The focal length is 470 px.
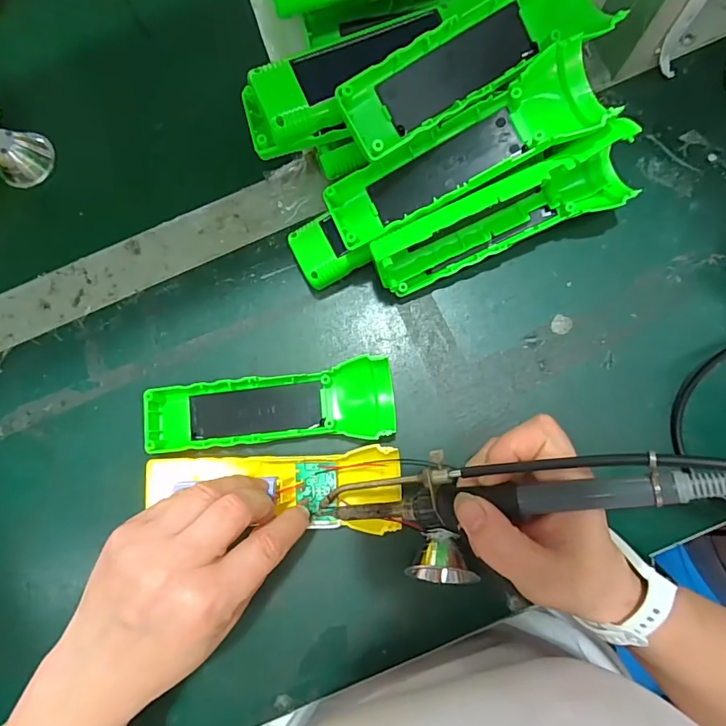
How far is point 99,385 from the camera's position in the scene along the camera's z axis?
32.9 centimetres

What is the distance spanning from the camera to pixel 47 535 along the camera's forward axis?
31.8 centimetres

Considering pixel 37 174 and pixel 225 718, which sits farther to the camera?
pixel 37 174

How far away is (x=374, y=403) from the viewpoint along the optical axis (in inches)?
12.37

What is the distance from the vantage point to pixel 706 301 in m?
0.316

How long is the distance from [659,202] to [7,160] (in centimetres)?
46.7

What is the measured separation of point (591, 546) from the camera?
0.229 metres

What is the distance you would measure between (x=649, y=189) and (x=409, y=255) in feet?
0.586

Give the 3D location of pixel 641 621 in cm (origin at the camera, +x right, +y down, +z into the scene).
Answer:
(14.5, 13.5, 24.4)

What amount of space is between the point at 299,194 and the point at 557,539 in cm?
27.4

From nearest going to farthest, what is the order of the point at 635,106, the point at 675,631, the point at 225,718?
the point at 675,631
the point at 225,718
the point at 635,106

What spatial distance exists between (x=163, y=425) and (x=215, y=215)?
15.4 centimetres

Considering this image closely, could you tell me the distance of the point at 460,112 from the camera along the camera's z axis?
26.7 centimetres

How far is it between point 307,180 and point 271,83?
0.083 m

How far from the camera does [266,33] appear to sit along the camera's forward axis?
0.305 m

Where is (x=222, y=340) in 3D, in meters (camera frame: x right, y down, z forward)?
(-0.099, -0.016, 0.329)

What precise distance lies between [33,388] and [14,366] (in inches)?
0.85

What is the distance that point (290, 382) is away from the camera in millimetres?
305

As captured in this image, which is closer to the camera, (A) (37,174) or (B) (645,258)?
(B) (645,258)

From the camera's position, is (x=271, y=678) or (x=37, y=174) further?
(x=37, y=174)

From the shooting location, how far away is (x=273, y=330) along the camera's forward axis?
330 millimetres

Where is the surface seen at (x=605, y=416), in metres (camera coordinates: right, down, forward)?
(0.161, 0.036, 0.312)

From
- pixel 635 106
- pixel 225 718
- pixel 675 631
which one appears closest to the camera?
pixel 675 631
